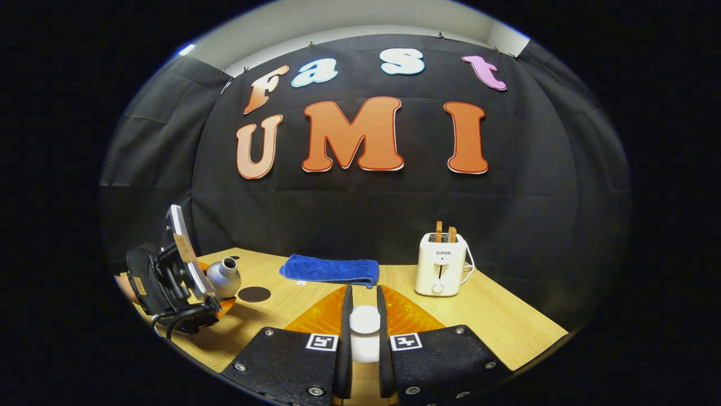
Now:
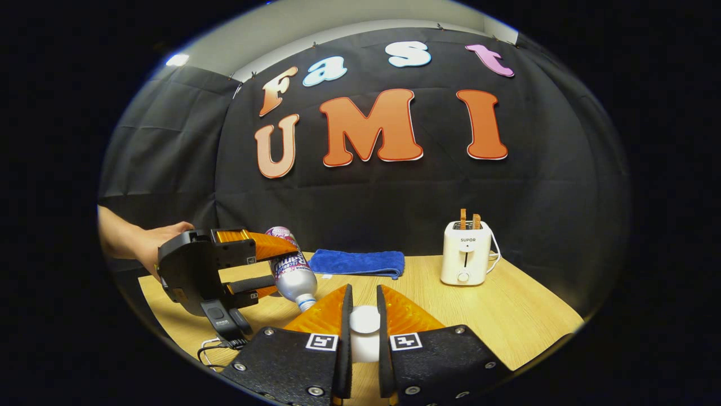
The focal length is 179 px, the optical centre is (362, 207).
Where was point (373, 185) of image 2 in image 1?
[350, 193]
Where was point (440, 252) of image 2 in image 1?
[415, 263]
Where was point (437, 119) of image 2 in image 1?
[421, 131]
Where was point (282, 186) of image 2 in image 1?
[259, 188]
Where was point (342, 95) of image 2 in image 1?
[328, 98]
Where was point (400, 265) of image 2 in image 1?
[375, 274]
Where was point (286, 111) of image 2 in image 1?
[270, 111]
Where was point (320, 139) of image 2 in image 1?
[301, 142]
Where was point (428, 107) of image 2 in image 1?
[413, 117]
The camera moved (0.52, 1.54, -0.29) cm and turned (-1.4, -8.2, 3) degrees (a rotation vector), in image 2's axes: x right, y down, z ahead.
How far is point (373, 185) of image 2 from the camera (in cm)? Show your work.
Match in image 1: (350, 193)
Lens distortion: small
Corrected for the turn = (350, 193) rotated by (1.4, 8.2, -3) degrees = (375, 189)
Shift in y = 189 − 185 = 4 px, too small to triangulate
Estimated depth ≈ 58.5 cm
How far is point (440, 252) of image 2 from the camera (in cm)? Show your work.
Match in image 1: (415, 263)
Lens distortion: too large to triangulate
Estimated depth ≈ 56.7 cm
